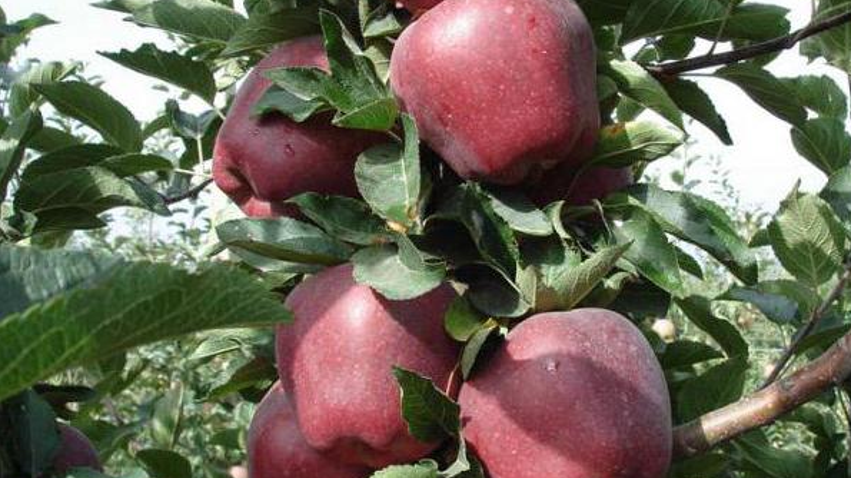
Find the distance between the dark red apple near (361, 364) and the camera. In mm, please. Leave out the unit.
645
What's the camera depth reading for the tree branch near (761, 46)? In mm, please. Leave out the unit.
731
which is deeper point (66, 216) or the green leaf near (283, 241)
point (66, 216)
